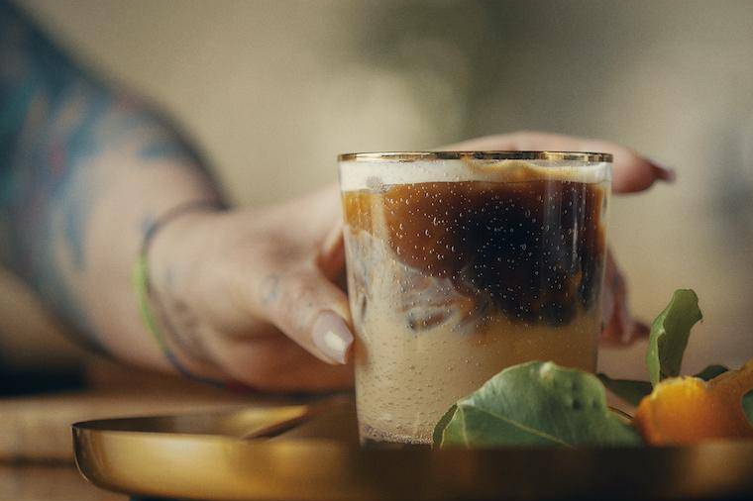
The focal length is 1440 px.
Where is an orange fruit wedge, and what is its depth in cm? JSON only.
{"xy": [702, 406], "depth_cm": 43.2}
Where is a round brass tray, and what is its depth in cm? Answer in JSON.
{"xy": [435, 479], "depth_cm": 37.8}
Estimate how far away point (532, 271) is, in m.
0.468
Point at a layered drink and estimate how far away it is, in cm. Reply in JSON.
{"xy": [467, 274], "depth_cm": 46.4}
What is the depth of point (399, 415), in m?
0.476
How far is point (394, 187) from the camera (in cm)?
47.0
